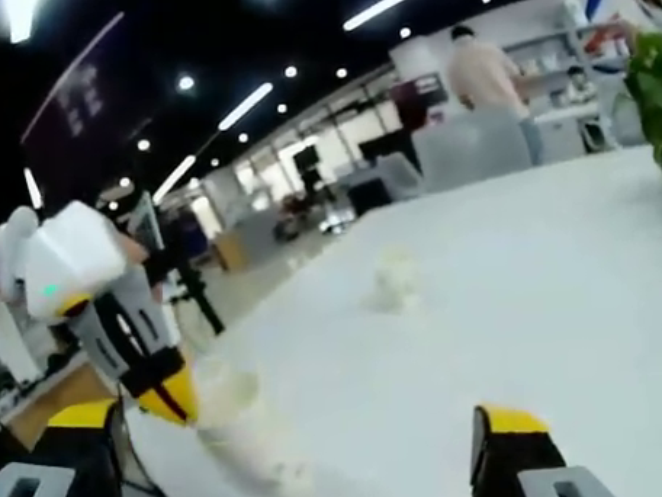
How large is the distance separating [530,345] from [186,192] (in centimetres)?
569.4

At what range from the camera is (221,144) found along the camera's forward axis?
16.803 feet

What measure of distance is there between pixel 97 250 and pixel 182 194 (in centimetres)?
564.1

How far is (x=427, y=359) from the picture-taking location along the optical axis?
339 millimetres

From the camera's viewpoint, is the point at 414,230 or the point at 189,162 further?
the point at 189,162

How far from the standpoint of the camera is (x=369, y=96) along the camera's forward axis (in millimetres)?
5252

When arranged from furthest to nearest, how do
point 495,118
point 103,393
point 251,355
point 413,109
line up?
point 413,109
point 103,393
point 495,118
point 251,355

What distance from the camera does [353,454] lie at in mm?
248

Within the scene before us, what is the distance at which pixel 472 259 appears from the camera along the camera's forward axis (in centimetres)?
52.7

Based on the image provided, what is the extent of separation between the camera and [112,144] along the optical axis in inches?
22.72

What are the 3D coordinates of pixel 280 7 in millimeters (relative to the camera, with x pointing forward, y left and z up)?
(2805, 476, 2874)

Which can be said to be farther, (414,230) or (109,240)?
(414,230)

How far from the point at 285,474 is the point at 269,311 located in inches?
20.54

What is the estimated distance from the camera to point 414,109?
279.5cm

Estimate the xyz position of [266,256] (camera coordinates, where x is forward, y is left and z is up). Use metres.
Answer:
(5.338, 1.130, -0.136)

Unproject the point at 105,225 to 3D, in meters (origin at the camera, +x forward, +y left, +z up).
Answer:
(0.164, 0.148, 0.018)

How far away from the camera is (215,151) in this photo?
5.121 metres

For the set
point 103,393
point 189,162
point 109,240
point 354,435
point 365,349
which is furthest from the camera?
point 189,162

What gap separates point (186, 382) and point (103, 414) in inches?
5.62

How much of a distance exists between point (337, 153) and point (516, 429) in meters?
5.789

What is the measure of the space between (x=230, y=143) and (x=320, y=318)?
17.470 feet

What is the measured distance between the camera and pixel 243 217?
5.238 meters
